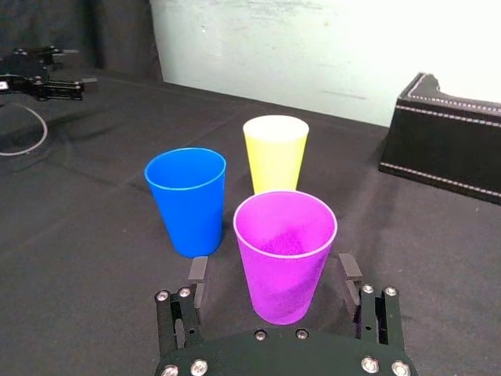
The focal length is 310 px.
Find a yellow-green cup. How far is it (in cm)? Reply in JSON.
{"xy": [275, 153], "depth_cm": 28.4}
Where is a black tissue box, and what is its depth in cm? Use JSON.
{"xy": [450, 150], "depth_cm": 32.9}
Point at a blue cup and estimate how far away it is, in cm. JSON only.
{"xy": [189, 200], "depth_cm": 22.3}
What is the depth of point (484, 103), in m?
0.315
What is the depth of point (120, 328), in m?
0.218
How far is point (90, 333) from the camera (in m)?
0.215
